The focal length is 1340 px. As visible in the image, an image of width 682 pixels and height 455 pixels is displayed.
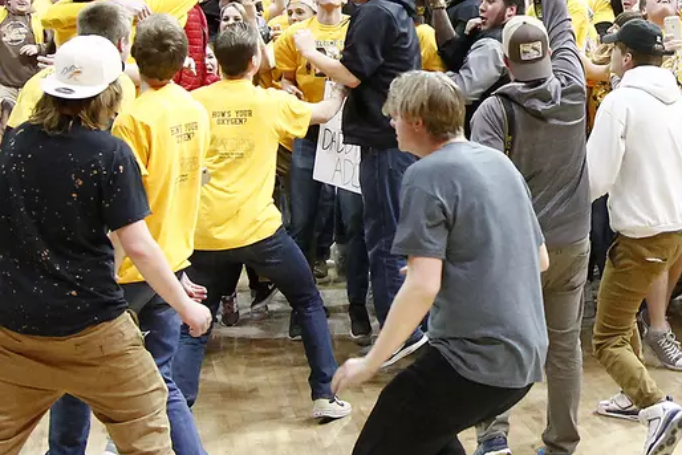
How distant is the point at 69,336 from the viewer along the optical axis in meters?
3.55

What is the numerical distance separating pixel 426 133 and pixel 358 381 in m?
0.66

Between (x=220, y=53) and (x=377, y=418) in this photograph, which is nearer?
(x=377, y=418)

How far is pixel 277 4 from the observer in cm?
839

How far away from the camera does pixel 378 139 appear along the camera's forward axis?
5.75 metres

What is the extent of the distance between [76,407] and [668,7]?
3.00 m

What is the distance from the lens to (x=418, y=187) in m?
3.35

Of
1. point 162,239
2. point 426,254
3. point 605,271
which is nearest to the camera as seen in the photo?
point 426,254

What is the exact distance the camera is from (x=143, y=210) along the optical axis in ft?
11.6

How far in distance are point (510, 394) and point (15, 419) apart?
1.33 meters

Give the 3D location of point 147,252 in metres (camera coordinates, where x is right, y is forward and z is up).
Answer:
(-0.50, 3.51, -0.07)

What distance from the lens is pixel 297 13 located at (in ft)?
23.4

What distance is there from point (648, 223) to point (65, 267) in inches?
91.1

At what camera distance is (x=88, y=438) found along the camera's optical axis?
16.8 ft

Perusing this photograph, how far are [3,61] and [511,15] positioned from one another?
521 centimetres

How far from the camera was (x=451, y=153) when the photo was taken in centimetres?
339

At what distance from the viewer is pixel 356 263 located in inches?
260

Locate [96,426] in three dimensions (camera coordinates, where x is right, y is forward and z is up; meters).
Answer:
(-0.96, 5.33, -0.78)

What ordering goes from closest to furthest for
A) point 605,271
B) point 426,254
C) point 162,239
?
point 426,254 → point 162,239 → point 605,271

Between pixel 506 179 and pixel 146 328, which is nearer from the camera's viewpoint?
pixel 506 179

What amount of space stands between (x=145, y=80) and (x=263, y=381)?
2.04m

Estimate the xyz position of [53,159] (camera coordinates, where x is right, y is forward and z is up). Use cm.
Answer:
(-74, 348, 17)
